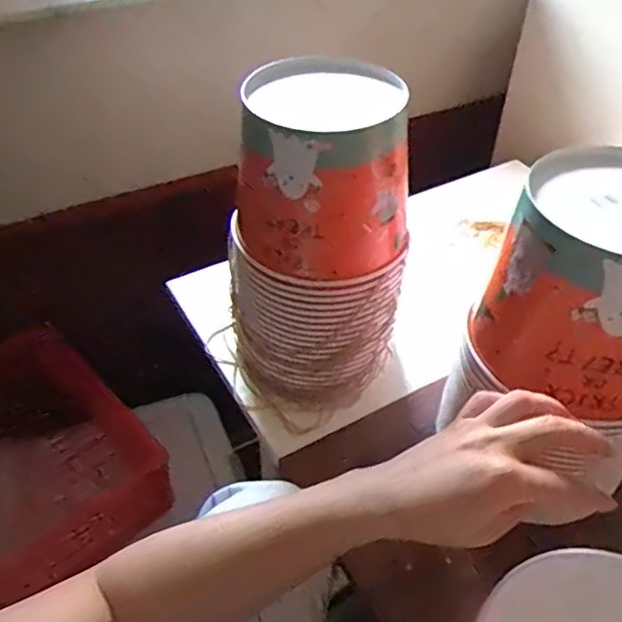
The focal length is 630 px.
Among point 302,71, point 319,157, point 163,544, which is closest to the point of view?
point 163,544

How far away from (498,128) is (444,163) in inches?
4.39

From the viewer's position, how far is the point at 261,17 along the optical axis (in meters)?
0.934

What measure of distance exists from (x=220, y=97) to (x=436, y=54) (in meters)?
0.390

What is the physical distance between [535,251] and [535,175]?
2.59 inches

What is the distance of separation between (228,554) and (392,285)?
284mm

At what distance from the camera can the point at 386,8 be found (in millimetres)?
1015

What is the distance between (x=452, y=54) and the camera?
1.122m

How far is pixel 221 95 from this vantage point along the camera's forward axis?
1.087m

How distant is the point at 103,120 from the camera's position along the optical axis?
1.060m

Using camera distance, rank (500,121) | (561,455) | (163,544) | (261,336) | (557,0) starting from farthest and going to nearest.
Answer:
(500,121)
(557,0)
(261,336)
(163,544)
(561,455)

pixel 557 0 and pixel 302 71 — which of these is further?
pixel 557 0

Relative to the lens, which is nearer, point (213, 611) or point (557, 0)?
point (213, 611)

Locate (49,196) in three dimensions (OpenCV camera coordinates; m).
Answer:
(-0.514, -0.225, 1.232)

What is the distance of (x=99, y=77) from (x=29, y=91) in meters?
0.106

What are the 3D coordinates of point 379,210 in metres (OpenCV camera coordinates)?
(0.056, -0.082, 0.511)

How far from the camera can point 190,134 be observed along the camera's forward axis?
3.879 feet

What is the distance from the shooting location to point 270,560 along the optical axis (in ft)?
1.237

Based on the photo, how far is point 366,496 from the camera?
14.71 inches

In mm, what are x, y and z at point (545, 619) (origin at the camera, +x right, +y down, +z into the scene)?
(167, 220, 447)

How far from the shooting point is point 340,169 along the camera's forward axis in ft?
1.555

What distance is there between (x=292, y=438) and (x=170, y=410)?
598 millimetres
